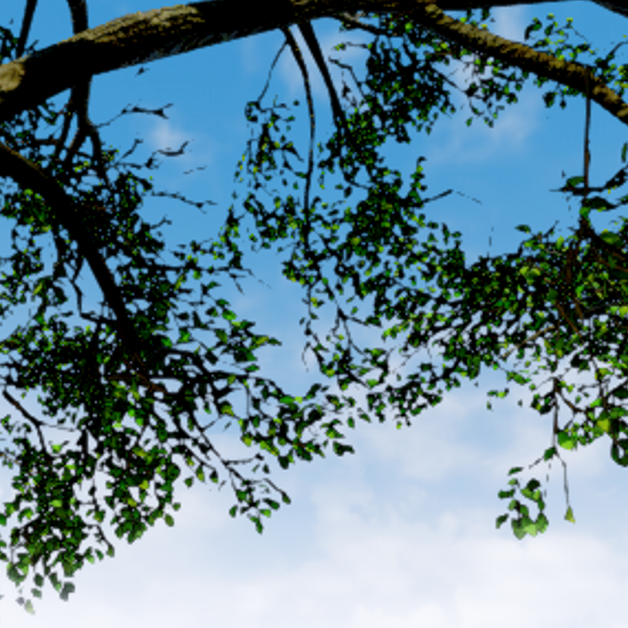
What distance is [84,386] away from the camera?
933cm

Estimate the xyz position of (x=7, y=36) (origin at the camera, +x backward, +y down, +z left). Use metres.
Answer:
(-12.45, -4.59, 5.32)

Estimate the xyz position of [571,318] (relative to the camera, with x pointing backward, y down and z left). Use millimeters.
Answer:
(-7258, 146, -2336)

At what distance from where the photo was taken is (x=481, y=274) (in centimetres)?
1894

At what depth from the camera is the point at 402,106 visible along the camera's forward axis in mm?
19717

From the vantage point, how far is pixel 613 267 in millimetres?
7067

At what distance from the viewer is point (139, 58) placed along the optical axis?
628 cm

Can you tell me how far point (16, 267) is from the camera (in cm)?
2067

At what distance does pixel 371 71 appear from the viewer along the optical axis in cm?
1898

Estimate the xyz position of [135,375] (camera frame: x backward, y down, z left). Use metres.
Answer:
(-8.90, 0.83, 2.36)

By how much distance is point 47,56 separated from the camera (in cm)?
588

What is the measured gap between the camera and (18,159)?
6.54 meters
